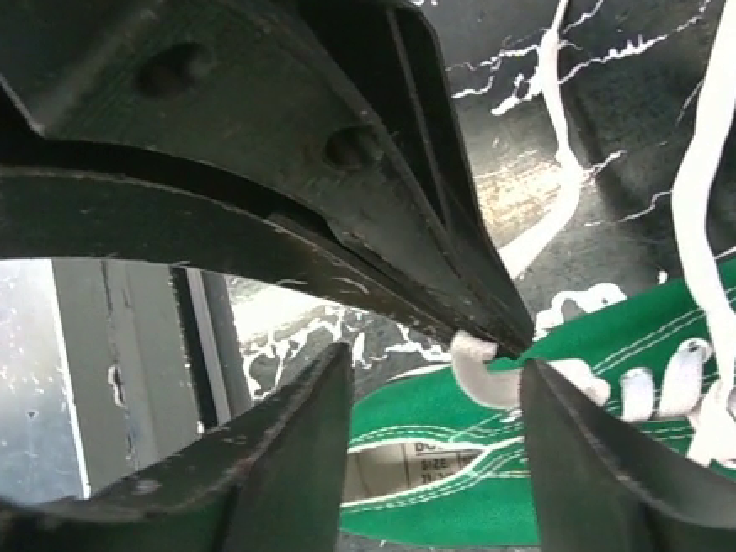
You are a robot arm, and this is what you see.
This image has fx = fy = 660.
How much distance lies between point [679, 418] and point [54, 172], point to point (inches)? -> 6 in
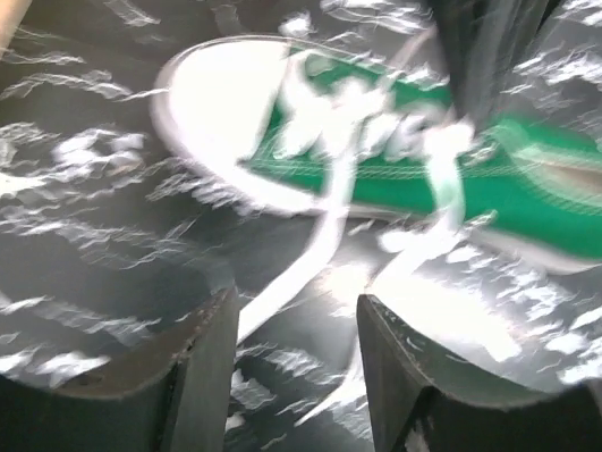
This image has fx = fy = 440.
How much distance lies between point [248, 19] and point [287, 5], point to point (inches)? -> 1 in
